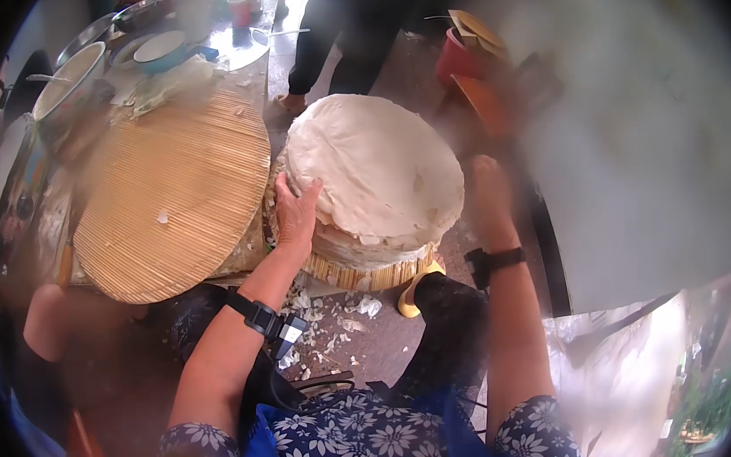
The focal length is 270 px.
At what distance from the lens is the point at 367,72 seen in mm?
726

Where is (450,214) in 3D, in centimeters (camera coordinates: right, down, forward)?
(16.3, -2.7, 49.4)

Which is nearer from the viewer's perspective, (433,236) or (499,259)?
(499,259)

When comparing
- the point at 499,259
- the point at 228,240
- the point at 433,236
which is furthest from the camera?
the point at 433,236

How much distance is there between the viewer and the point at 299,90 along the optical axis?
0.934 meters

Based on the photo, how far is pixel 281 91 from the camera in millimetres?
1029

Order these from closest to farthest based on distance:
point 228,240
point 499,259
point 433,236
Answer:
1. point 228,240
2. point 499,259
3. point 433,236

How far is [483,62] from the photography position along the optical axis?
1054 millimetres

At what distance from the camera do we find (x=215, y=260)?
13.01 inches

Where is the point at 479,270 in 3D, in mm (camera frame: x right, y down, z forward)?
(190, 70, 414)

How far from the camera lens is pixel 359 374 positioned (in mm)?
744

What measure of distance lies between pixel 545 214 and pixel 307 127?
1.178 m

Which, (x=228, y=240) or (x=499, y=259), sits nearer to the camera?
(x=228, y=240)

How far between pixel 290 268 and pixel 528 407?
13.28 inches

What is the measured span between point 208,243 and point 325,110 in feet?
1.096

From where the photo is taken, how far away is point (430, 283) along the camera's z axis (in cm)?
70.3

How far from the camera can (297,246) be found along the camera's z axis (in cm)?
34.9

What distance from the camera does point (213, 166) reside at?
371 millimetres

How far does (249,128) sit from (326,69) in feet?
2.122

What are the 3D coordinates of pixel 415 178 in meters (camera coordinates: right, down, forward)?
(0.095, -0.095, 0.493)

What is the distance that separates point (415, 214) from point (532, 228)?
39.33 inches

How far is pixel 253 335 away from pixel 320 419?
133 millimetres
